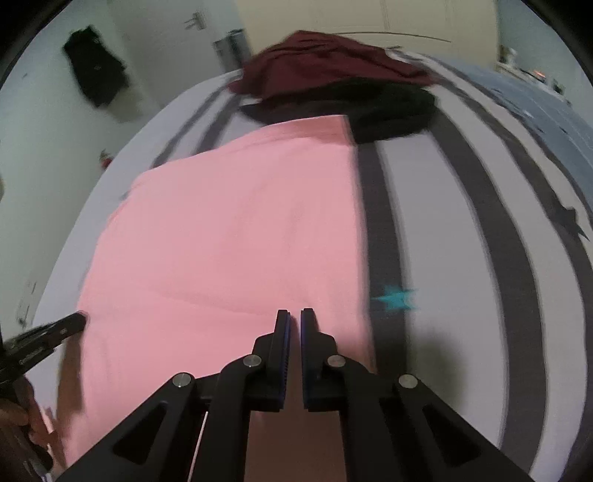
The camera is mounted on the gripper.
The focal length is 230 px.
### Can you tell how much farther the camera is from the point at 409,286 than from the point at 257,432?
approximately 2.4 centimeters

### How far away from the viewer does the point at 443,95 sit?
approximately 23.7 centimeters

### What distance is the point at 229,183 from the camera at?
approximately 20.1 centimeters

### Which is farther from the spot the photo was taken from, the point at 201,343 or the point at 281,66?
the point at 281,66

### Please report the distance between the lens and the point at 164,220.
approximately 20.1 centimeters

